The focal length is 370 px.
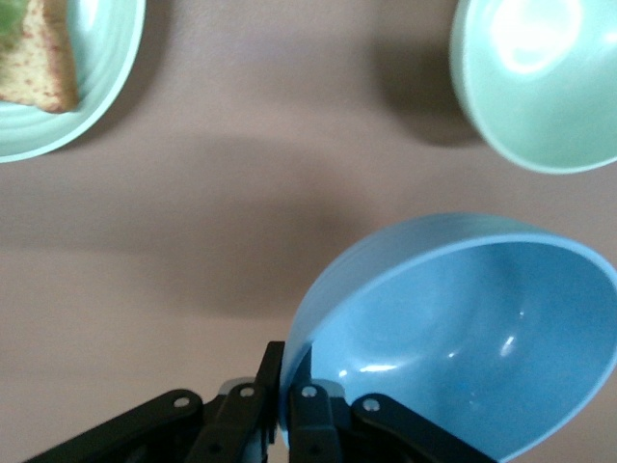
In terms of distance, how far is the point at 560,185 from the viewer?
0.865ft

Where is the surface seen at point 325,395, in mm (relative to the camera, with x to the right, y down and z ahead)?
(4, 50, 117)

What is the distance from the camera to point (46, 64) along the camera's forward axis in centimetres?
17.7

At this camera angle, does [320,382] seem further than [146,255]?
No

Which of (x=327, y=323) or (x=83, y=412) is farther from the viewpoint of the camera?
(x=83, y=412)

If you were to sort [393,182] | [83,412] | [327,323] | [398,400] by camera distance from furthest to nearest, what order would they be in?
[83,412], [393,182], [398,400], [327,323]

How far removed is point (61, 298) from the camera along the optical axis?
267mm

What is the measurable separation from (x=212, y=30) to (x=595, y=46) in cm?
21.2

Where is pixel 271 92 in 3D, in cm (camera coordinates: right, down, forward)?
(-2.3, -8.4, 21.7)

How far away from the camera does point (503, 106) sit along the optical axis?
0.215m

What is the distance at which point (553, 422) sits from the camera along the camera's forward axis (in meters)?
0.154

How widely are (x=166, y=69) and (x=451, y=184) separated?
0.631ft

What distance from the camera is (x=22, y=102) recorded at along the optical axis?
18.3 cm

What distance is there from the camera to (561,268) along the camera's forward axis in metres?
0.143

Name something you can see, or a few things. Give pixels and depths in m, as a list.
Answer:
- blue bowl (463, 338): 0.185 m

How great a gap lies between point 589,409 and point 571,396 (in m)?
0.322

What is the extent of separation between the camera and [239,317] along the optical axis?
288 mm

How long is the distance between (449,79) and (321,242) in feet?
0.431
